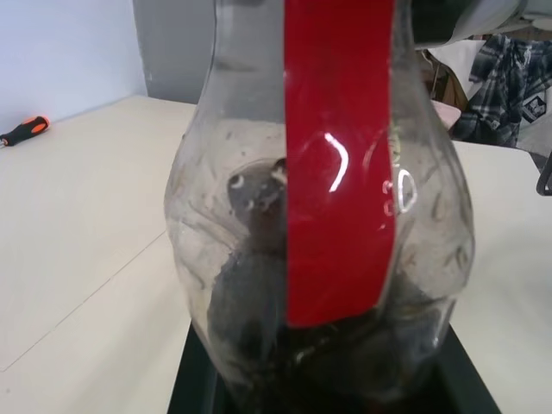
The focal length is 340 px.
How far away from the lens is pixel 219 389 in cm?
6.4

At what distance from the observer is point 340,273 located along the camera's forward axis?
61 mm

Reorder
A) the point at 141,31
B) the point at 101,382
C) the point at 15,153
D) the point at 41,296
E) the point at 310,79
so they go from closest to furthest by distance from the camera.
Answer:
1. the point at 310,79
2. the point at 101,382
3. the point at 41,296
4. the point at 15,153
5. the point at 141,31

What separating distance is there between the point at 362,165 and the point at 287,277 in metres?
0.024

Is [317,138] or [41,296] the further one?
[41,296]

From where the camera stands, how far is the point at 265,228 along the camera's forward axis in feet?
0.205

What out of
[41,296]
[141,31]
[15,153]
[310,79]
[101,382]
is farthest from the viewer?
[141,31]

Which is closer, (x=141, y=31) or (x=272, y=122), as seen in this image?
(x=272, y=122)

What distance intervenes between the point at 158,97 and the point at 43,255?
0.638 metres

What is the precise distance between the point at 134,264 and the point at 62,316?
0.071m

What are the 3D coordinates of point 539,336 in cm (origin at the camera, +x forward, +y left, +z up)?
(25.4, -19.8, -9.8)

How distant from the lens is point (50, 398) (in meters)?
0.212

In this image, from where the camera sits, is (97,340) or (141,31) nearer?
(97,340)

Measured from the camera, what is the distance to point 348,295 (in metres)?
0.061

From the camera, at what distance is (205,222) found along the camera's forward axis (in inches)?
2.86

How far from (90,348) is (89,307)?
0.132 feet

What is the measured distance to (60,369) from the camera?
8.99 inches

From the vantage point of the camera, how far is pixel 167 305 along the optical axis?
0.903ft

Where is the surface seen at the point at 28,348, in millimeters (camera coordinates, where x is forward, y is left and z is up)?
(241, 177, -101)

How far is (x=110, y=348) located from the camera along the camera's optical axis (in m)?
0.242

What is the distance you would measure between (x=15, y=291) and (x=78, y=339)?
0.088 m

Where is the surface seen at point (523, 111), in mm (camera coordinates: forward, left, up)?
(1152, -845, 328)
